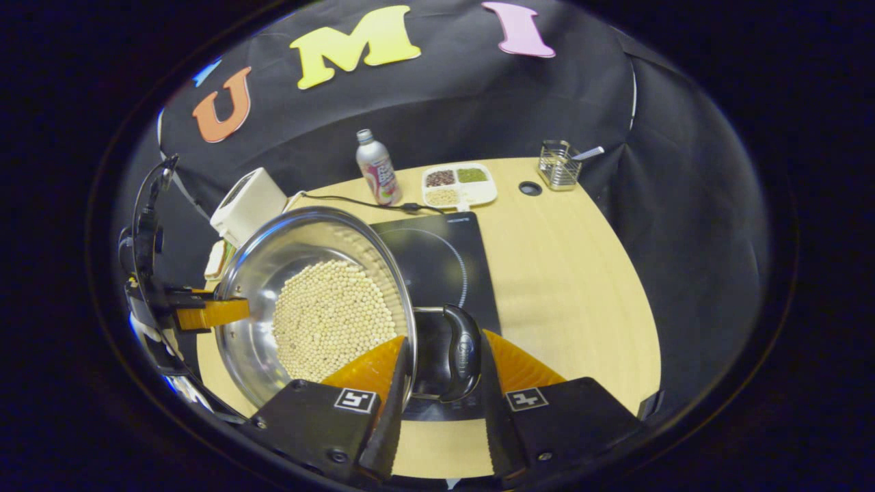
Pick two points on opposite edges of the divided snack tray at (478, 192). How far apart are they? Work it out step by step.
Actual span: about 16.4 cm
Opposite edges: (421, 191), (494, 183)
Apparent span = sqrt((494 - 421)^2 + (191 - 183)^2) = 73 px
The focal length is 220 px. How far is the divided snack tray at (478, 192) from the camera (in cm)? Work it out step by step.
Depth = focal length * actual span / apparent span = 220 * 16.4 / 73 = 49.4 cm
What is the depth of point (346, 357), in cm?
17.7
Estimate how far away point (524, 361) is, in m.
0.09
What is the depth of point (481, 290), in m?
0.28
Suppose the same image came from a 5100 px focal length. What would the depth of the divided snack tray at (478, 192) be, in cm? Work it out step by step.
Depth = focal length * actual span / apparent span = 5100 * 16.4 / 73 = 1145.8 cm
